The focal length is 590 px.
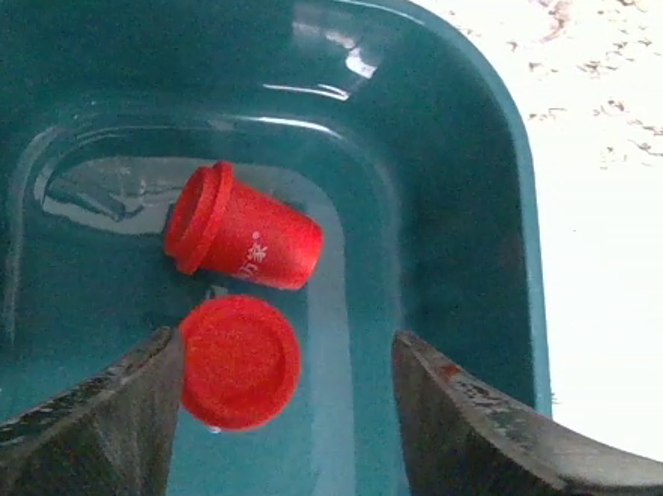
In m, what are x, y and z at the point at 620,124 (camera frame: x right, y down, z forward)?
(0.126, -0.054, 0.266)

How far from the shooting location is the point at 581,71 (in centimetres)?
26.5

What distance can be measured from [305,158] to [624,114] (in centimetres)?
15.1

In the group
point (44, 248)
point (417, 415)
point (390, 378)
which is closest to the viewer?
point (417, 415)

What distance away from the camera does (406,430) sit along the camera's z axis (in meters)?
0.127

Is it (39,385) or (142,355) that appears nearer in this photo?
(142,355)

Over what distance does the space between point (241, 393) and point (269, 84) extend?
101 mm

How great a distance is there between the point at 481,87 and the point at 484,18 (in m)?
0.100

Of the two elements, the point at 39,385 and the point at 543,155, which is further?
the point at 543,155

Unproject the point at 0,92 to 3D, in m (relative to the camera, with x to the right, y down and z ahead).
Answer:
(-0.092, -0.043, 0.159)

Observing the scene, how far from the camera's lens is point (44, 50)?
0.159 metres

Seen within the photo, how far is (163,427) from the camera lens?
123mm

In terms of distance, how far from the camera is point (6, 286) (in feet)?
0.575

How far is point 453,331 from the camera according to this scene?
19.0 cm

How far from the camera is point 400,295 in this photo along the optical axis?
212 millimetres

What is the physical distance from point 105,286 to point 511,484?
0.154m

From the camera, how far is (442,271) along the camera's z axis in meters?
0.197

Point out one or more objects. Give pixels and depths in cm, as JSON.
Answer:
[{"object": "basket", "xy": [444, 149], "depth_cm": 19.2}]
